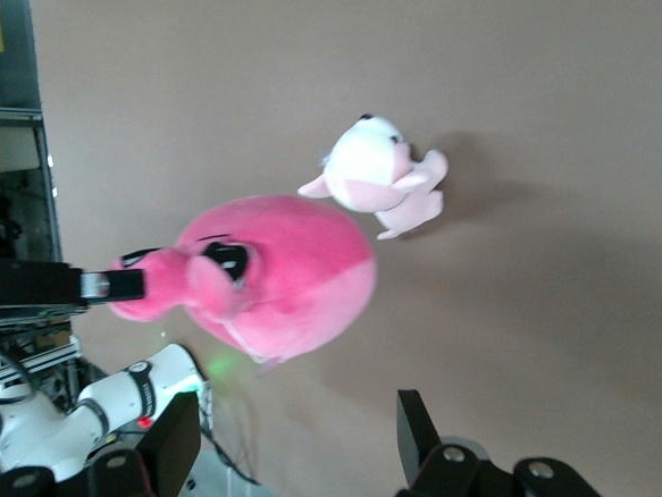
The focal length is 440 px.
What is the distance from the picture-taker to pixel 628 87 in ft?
1.537

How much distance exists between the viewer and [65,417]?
86.6cm

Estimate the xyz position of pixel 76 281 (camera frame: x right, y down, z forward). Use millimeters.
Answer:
(-197, 26, 336)

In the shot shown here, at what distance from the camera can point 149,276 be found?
34.8cm

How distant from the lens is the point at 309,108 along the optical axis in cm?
72.7

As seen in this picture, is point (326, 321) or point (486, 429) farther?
point (486, 429)

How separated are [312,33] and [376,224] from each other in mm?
321

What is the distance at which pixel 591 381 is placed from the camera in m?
0.550

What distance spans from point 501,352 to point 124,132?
3.252ft

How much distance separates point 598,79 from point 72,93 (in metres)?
1.279

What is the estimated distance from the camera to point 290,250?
385 mm

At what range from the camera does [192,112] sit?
2.981 ft

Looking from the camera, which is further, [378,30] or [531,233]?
[378,30]

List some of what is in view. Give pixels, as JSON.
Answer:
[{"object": "pink toy", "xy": [273, 271]}]

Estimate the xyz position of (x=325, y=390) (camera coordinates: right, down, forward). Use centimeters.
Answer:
(-1.1, 27.0, 83.3)

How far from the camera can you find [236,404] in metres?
1.019

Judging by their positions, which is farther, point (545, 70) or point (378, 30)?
point (378, 30)

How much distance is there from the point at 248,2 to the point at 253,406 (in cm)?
81.7
